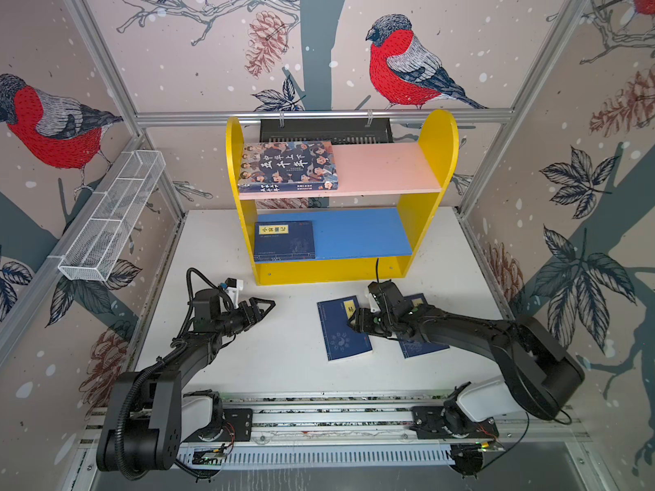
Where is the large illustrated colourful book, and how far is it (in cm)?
(267, 166), 73.1 cm
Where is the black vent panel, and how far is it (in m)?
(378, 130), 0.929 m
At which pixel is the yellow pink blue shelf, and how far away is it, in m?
(351, 244), 0.923 m
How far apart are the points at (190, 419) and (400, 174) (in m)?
0.72
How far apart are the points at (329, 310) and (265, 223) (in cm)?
34.6
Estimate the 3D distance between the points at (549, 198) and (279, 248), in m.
0.76
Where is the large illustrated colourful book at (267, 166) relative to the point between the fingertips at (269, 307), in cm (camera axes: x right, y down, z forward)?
1.0, -38.0, -13.4
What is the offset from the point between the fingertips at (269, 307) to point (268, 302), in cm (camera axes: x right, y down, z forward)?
0.1, -2.4, -3.8
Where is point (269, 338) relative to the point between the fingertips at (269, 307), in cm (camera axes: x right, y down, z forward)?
-0.3, 9.8, 2.2
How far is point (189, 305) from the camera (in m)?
0.69
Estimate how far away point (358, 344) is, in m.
0.84
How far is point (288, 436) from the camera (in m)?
0.73
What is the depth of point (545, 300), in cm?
83.1
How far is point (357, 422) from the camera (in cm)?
75.8
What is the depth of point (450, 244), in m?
1.12
